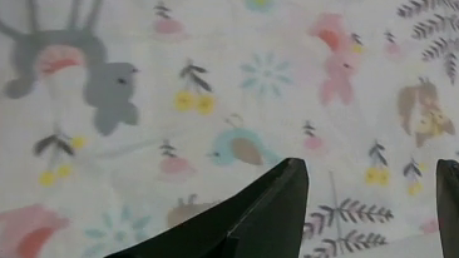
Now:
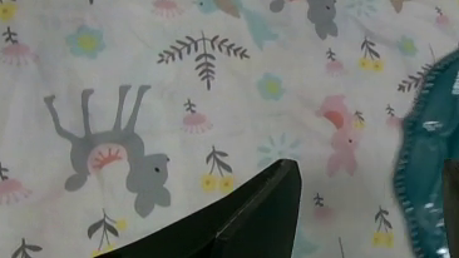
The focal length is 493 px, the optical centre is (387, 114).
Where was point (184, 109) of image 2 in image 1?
[156, 13]
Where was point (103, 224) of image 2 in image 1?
[55, 141]
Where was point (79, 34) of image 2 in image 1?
out of view
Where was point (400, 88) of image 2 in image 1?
[401, 13]
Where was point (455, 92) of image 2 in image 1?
moved
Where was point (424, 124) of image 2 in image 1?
moved
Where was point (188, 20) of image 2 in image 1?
out of view
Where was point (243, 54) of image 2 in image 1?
out of view
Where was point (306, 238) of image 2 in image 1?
hidden
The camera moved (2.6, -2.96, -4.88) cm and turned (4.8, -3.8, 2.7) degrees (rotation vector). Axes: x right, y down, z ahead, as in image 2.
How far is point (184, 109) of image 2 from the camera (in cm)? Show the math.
In image 1: (156, 13)
Lens distortion: small
Without the rotation = (156, 13) rotated by (-4.8, 3.8, -2.7) degrees = (194, 67)
Disparity in y = 67 − 109 = -42 px
Pixels from centre = 67 − 114 = -47 px
Depth = (focal length × move down − pixels from centre × move ahead) ÷ disparity = (493 × (-2.96) − (-47) × (-4.88)) ÷ (-42) = (-1459.28 − 229.36) ÷ (-42) = -1688.64 ÷ (-42) = 40.2 cm
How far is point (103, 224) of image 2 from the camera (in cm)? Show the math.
In image 1: (55, 141)
Lens distortion: too large to triangulate
Depth by eye ≈ 35.1 cm
